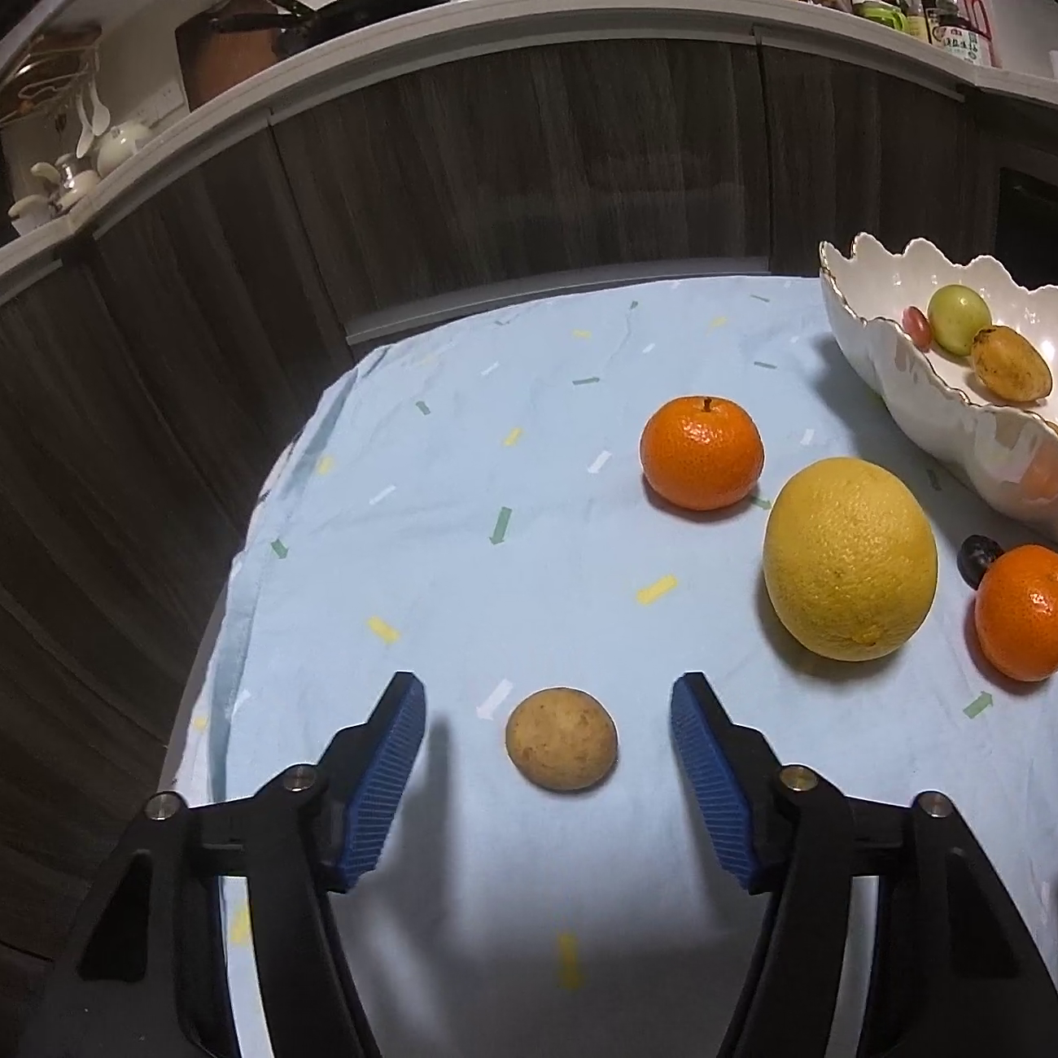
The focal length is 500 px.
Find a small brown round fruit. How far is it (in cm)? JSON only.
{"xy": [562, 739], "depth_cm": 11.1}
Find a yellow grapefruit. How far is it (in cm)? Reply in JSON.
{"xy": [849, 558], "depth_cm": 10.6}
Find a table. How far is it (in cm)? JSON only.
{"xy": [432, 505], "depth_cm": 20.5}
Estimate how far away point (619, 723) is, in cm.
13.2
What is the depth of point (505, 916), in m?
0.099
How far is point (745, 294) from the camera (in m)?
0.325
